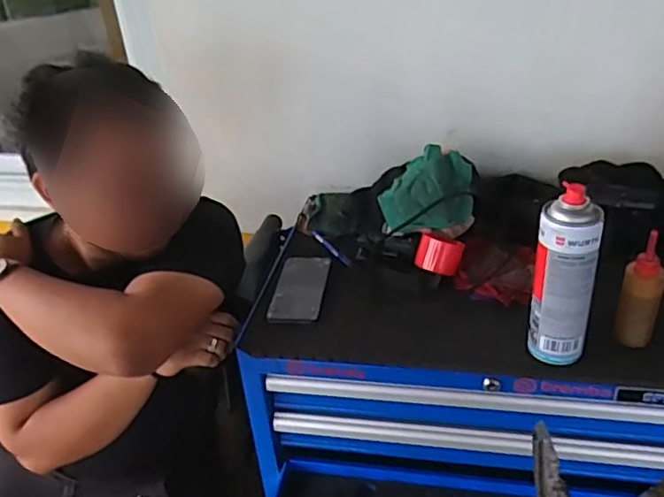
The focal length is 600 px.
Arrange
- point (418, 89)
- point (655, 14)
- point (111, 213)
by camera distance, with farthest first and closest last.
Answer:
point (418, 89), point (655, 14), point (111, 213)

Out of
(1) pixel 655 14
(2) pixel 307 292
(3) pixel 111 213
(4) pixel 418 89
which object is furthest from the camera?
(4) pixel 418 89

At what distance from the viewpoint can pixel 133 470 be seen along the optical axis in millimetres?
1099

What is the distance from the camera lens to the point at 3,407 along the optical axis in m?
0.902

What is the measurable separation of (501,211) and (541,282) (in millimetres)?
337

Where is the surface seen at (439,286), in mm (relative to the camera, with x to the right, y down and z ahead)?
(156, 55, 874)

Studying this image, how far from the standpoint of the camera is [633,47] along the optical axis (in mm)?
1052

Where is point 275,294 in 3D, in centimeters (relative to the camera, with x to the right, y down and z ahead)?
(-8.5, 7.0, 91.1)

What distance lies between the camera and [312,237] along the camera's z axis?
1.065 metres

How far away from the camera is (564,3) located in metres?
1.077

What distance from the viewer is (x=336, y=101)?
1246 mm

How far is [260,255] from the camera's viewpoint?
3.591 ft

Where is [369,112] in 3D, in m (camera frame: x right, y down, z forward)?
(0.078, -0.282, 1.248)

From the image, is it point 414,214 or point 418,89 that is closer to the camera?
point 414,214

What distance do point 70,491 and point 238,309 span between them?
1.707ft

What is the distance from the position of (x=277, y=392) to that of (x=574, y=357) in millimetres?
398

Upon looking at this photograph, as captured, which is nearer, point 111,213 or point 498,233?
point 111,213

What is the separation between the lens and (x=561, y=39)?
3.604ft

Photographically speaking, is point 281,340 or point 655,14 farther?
point 655,14

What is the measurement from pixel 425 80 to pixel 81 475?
100.8 cm

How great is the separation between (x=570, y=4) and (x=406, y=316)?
65.9 centimetres

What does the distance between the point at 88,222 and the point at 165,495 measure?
592mm

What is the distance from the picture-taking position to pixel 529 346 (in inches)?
29.68
